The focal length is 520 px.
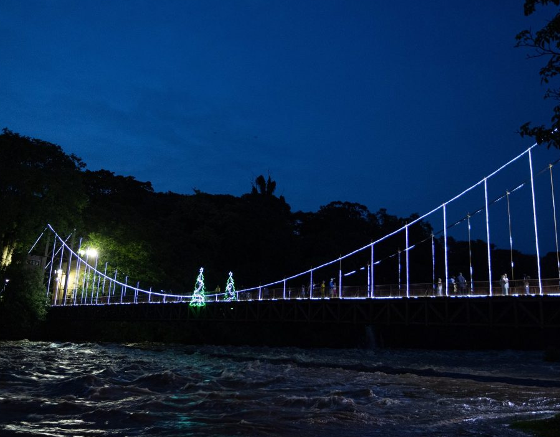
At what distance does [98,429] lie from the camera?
11257 millimetres

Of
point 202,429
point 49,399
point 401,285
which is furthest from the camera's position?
point 401,285

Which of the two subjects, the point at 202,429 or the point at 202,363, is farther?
the point at 202,363

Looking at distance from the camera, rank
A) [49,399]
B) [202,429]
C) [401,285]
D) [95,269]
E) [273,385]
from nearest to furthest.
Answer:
1. [202,429]
2. [49,399]
3. [273,385]
4. [401,285]
5. [95,269]

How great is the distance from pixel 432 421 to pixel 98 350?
3134 cm

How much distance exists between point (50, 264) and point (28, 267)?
39.3 ft

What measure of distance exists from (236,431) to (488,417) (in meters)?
6.39

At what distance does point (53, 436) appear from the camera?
1040 cm

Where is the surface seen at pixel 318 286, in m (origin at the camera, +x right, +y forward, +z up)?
(4.21, 56.72, -7.38)

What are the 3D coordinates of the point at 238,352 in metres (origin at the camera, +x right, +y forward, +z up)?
(-3.42, 43.01, -11.13)

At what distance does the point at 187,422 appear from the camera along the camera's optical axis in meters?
12.1

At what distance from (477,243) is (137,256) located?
5024 cm

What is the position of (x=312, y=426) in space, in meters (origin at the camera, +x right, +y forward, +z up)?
(0.73, 11.72, -4.68)

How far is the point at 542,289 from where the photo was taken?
24.5 m

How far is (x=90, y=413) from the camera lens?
13114 millimetres

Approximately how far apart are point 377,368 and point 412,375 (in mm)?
4265

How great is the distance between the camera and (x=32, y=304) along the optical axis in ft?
151

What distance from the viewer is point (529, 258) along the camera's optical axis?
7580cm

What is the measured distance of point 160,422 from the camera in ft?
39.5

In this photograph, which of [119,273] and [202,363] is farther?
[119,273]

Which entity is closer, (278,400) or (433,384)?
(278,400)

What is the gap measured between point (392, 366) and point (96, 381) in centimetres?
1910

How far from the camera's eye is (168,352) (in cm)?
3965
